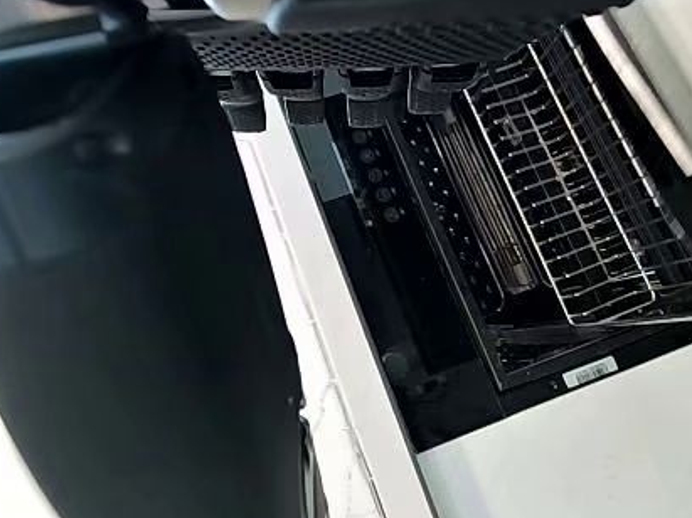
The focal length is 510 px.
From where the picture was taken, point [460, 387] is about 0.529 m away.
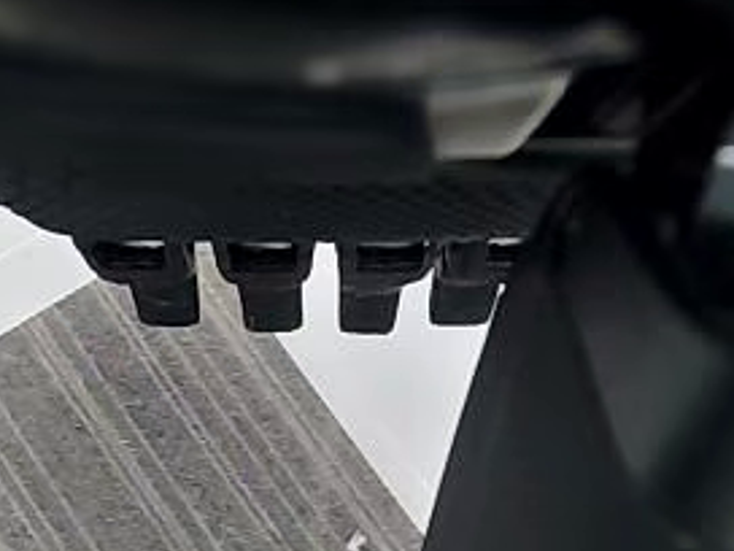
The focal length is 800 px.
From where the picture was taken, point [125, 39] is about 0.050 m away.
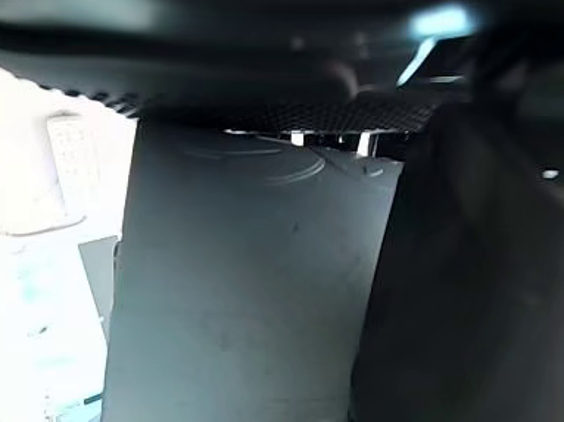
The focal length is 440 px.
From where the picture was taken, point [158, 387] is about 0.077 m away.
